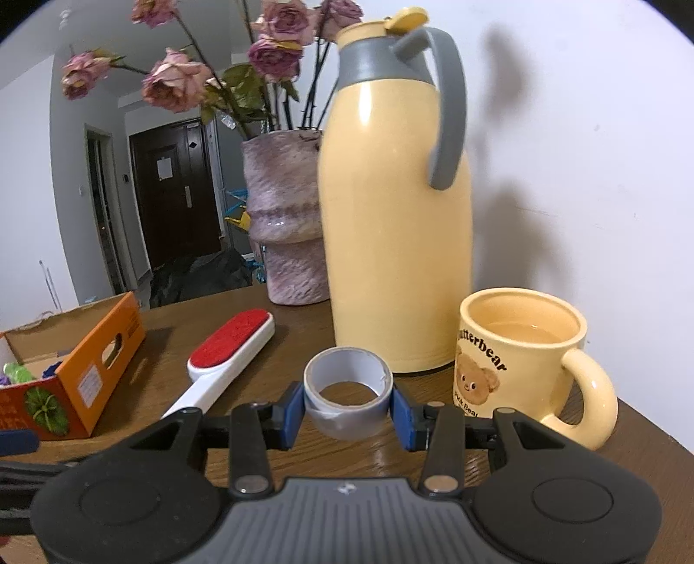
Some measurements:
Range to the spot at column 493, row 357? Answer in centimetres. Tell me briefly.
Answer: Roughly 18.3 cm.
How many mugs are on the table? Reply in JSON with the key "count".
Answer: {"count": 1}
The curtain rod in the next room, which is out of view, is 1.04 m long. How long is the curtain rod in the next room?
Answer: The curtain rod in the next room is 1.04 m long.
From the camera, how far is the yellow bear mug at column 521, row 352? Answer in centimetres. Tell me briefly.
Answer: It's about 17.0 cm away.
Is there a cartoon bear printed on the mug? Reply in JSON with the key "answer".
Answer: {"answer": "yes"}
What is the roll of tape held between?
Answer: The roll of tape is held between the two blue-tipped jaws of the gripper.
